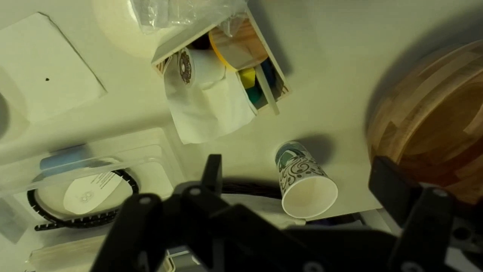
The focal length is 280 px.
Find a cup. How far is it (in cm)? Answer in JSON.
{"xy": [307, 188], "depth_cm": 45.0}
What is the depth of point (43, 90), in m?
0.390
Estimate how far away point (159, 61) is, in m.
0.328
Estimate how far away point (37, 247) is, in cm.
53.7
